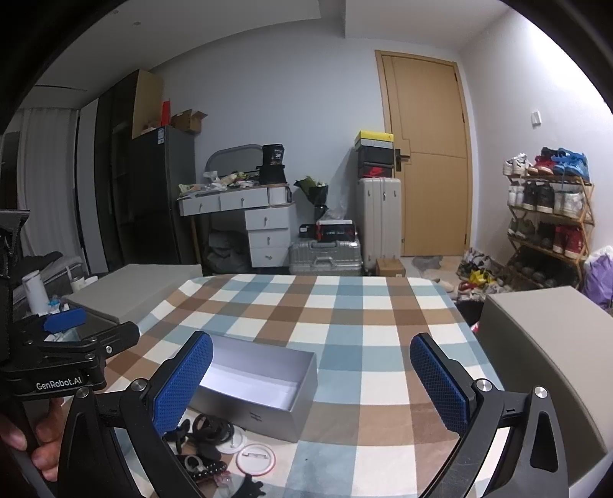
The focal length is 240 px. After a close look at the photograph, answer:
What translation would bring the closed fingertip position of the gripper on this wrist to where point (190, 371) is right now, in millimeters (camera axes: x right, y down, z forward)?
(-52, 8, -47)

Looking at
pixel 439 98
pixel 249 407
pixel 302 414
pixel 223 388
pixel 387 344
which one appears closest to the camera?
pixel 249 407

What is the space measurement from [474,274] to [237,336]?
157.9cm

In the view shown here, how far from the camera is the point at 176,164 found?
172.1 cm

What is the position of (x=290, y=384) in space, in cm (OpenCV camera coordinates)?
(-3.0, 16.4, 29.6)

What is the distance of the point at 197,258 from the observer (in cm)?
202.6

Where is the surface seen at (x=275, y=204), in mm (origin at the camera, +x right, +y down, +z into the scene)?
(-278, -455, 1715)

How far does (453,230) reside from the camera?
2066mm

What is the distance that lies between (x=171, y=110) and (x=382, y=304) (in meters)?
2.862

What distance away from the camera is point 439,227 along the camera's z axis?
6.819 feet

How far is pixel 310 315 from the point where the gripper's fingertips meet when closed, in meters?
0.357

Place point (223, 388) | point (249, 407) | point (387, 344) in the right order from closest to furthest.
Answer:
point (249, 407)
point (223, 388)
point (387, 344)

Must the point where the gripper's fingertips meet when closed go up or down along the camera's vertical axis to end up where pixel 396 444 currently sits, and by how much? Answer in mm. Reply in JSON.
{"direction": "down", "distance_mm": 158}

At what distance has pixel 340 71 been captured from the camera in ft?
5.460

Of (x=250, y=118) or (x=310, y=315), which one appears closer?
(x=310, y=315)

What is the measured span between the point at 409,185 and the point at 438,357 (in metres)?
2.231

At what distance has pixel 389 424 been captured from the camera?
0.219 m

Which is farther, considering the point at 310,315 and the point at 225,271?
the point at 225,271

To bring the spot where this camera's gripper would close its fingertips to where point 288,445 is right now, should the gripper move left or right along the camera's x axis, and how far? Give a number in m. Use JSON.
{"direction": "left", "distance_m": 0.028}

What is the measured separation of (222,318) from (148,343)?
175 mm

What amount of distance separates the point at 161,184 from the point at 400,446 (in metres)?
2.206

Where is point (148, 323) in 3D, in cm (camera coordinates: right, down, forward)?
(-37.5, 13.1, 43.4)

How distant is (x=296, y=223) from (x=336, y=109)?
44.81 inches

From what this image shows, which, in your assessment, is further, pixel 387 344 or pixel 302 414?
pixel 387 344

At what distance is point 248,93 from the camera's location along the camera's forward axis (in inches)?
70.57

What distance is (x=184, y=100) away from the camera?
1822 millimetres

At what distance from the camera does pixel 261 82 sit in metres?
1.749
